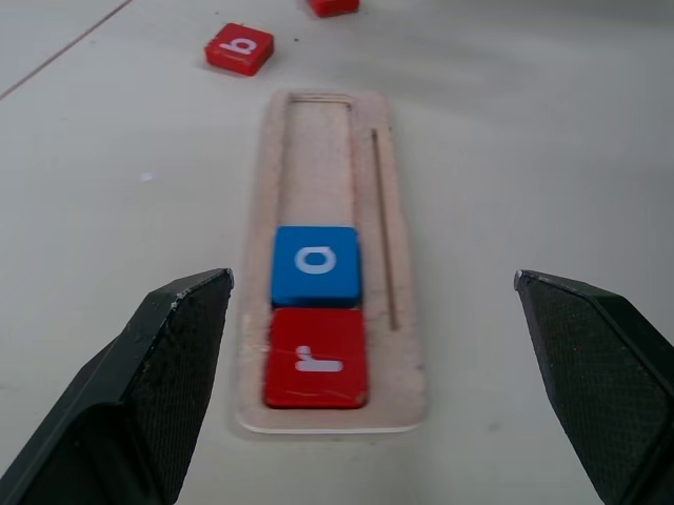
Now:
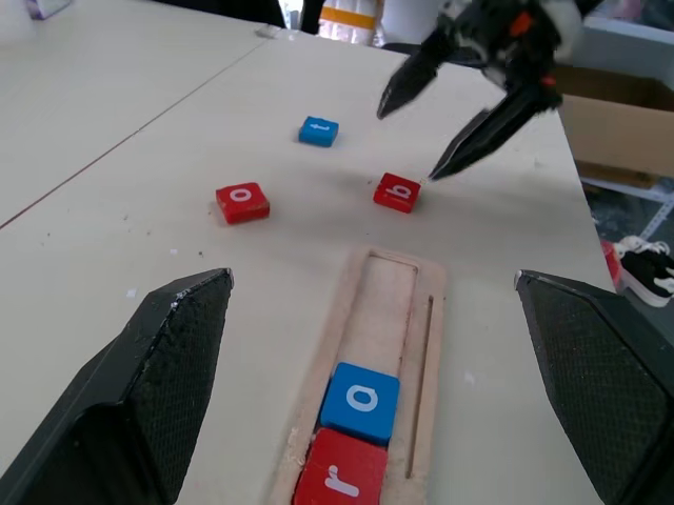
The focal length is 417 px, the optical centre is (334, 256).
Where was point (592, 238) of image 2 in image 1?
out of view
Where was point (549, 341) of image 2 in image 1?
on the gripper
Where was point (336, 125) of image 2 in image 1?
out of view
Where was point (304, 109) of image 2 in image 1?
out of view
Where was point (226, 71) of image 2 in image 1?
out of view
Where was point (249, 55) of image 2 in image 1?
out of view
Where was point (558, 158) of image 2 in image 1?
out of view
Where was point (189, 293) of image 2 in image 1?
on the gripper
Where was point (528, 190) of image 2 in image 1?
out of view
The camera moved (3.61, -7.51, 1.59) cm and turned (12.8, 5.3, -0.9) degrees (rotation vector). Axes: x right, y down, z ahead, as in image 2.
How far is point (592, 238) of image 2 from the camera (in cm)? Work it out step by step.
In image 1: out of view, so can't triangulate
Depth ~ 31.5 cm
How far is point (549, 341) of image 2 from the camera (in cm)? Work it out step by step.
In image 1: it moves with the camera, so can't triangulate
Depth ~ 8.8 cm
